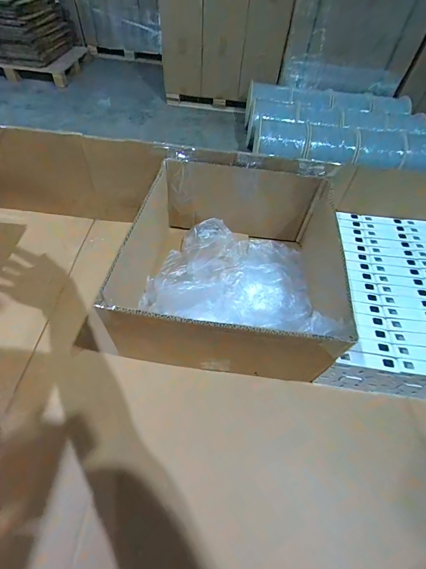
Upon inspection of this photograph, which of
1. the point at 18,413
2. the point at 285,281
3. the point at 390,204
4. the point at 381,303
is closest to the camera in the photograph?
the point at 18,413

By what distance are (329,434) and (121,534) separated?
0.296m

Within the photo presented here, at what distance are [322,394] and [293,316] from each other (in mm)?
125

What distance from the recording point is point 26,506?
1.057 feet

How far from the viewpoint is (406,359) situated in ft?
1.247

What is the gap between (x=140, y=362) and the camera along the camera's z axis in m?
0.437

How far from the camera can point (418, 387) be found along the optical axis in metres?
0.403

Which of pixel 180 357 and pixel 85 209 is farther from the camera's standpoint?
pixel 85 209

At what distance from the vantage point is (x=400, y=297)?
0.438 metres

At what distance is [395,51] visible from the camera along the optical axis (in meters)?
1.766

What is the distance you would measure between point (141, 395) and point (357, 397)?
0.332 m

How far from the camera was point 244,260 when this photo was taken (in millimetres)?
546

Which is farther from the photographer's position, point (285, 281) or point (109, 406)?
point (285, 281)

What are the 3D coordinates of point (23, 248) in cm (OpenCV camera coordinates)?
(-37.5, -7.1, 55.8)

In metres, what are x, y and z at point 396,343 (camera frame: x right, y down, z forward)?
(0.255, 0.082, 0.391)

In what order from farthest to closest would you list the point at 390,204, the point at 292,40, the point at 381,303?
the point at 292,40 → the point at 390,204 → the point at 381,303

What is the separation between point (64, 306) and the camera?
490 millimetres

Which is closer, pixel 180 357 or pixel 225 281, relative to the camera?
pixel 180 357

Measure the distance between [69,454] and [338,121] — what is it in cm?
233.0

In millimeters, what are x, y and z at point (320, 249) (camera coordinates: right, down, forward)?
(166, -54, 435)

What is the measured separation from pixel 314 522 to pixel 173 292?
1.235 feet

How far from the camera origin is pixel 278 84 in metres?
2.285

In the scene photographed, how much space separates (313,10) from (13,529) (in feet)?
8.872
